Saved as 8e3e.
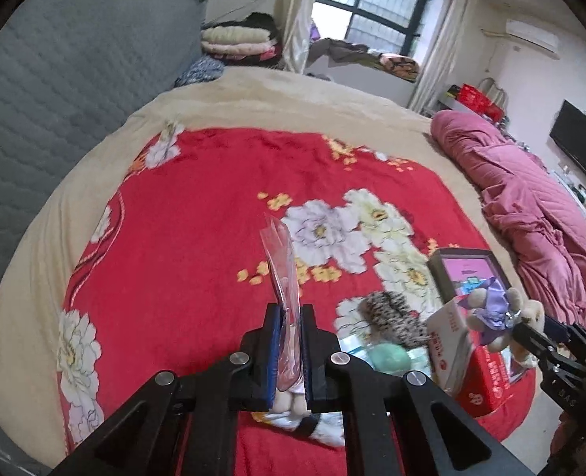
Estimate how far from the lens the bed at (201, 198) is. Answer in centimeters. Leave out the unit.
41.4
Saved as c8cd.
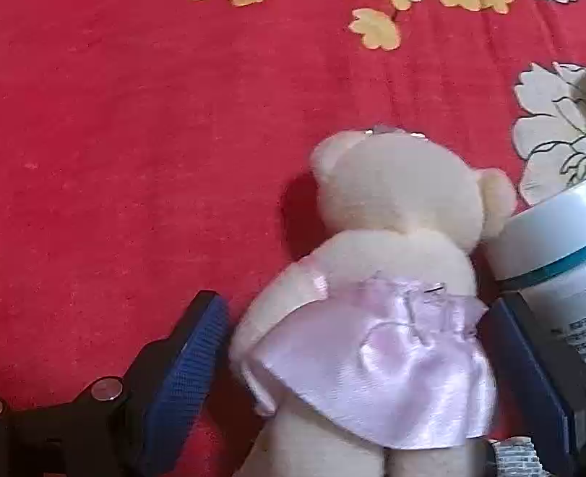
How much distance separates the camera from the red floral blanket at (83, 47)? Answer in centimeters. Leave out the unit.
15.0
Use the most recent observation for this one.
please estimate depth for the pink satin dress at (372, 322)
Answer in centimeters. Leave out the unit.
8.5
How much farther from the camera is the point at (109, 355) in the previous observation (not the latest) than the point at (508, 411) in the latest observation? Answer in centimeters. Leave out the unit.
6.1
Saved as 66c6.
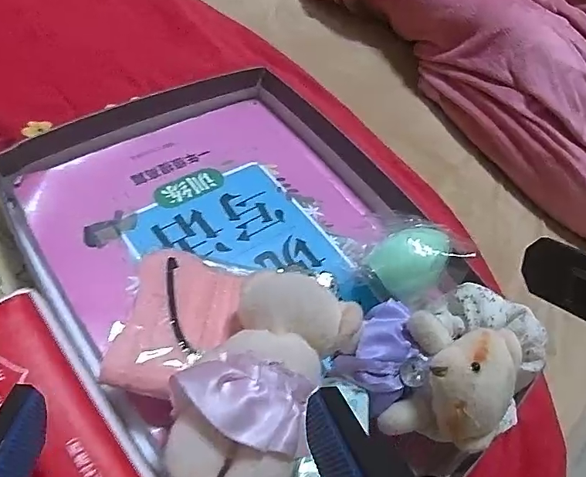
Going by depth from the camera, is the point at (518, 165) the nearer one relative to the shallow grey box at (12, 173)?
No
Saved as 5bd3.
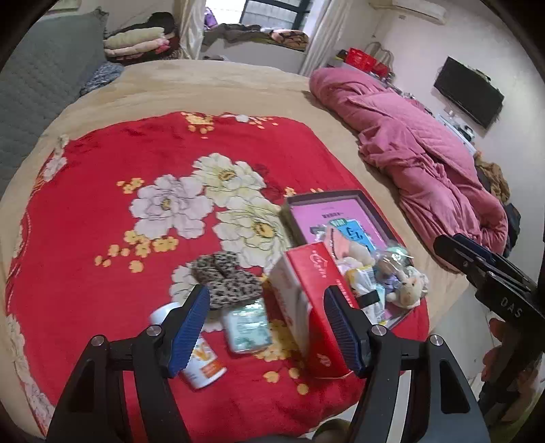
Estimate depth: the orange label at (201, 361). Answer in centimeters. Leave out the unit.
20.2
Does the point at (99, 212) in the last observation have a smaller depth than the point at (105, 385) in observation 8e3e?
No
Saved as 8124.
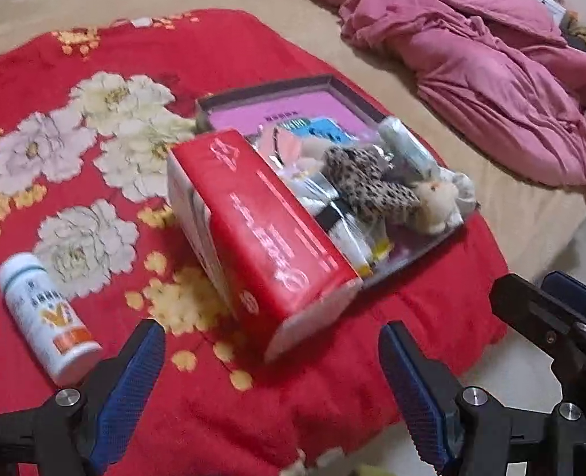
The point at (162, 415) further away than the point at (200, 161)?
No
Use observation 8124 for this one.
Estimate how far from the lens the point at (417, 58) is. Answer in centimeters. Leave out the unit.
58.9
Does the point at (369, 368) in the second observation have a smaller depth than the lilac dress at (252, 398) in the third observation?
Yes
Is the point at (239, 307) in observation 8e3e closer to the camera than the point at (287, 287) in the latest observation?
No
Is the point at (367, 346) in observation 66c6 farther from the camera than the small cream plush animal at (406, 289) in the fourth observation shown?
No
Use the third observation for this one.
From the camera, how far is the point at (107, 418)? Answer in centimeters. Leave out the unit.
14.5
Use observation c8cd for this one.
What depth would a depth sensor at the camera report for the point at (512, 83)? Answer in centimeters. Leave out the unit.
16.3
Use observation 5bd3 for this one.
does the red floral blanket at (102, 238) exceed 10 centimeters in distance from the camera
Yes
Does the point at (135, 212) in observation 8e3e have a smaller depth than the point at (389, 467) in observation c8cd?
No
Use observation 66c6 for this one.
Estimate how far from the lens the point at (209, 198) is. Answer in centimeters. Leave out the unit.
30.9
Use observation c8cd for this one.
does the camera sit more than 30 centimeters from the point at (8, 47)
No
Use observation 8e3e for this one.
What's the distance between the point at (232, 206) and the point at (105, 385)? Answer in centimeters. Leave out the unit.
33.8
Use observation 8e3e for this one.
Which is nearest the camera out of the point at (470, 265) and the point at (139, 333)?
point at (139, 333)
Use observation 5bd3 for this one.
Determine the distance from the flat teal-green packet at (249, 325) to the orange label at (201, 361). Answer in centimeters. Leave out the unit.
8.1
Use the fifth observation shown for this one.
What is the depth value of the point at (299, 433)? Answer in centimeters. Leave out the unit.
24.8
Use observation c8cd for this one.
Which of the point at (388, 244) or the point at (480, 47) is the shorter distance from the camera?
point at (388, 244)
